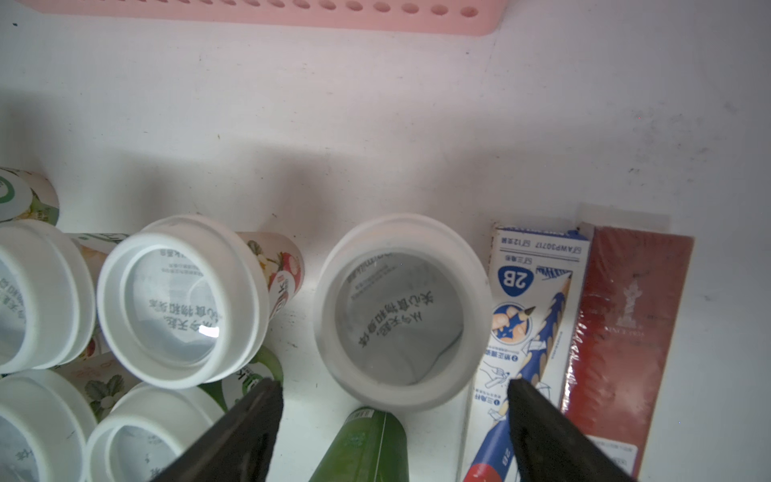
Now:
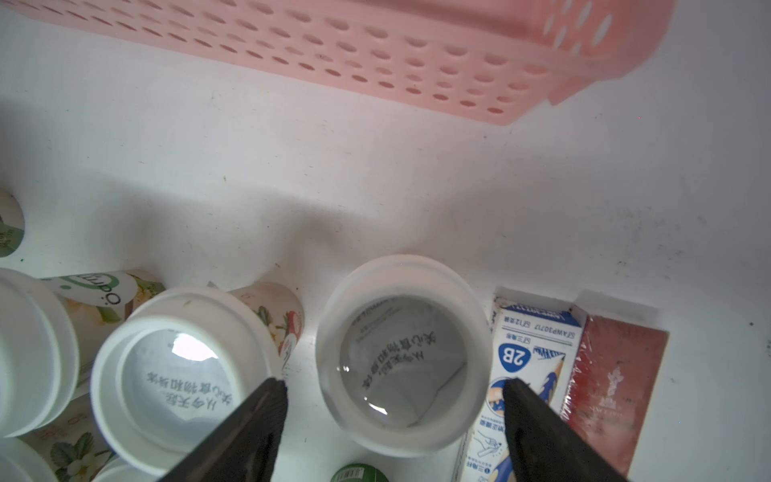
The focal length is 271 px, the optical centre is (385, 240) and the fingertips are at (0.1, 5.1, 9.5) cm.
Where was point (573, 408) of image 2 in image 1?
[586, 330]
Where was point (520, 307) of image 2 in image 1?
[519, 228]
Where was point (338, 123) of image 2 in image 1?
[317, 64]
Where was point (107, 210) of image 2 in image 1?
[121, 180]
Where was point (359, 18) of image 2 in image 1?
out of view
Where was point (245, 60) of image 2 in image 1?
[222, 11]
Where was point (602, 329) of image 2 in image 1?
[612, 240]
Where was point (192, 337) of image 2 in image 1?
[181, 257]
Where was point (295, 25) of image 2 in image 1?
out of view
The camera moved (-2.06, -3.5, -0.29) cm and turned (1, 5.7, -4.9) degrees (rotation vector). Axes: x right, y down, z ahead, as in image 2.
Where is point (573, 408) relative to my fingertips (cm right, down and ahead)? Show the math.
Same point in image 1: (586, 330)
Lens distortion: small, but non-square pixels can throw off triangulation
Depth ≈ 15.8 cm
Right of the camera ≈ 11.0 cm
Down from the camera ≈ 9.2 cm
Offset = (right, down, depth) − fingertips = (11.0, 9.2, 15.8) − (0.1, 5.1, 9.5) = (10.9, 4.1, 6.3) cm
Is that point where the fingertips would close? no
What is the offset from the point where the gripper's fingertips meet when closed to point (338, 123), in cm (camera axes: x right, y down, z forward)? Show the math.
Same point in image 1: (317, 64)
Lens distortion: small
Corrected for the turn = (317, 64) rotated by (-1, -5.7, 4.9) degrees = (304, 60)
Disparity in y = 60 − 123 = -63 px
Pixels from centre = 60 − 240 = -180 px
Depth = (focal length × move down − pixels from centre × move ahead) ÷ disparity = (271 × (-3.5) − (-180) × (-0.29)) ÷ (-63) = (-948.5 − 52.2) ÷ (-63) = -1000.7 ÷ (-63) = 15.9 cm
Right of the camera ≈ -2.8 cm
Down from the camera ≈ -6.4 cm
Offset = (right, down, depth) − fingertips = (-2.8, -6.4, 15.9) − (0.1, 5.1, 9.5) = (-2.9, -11.5, 6.4) cm
Is that point where the fingertips would close? no
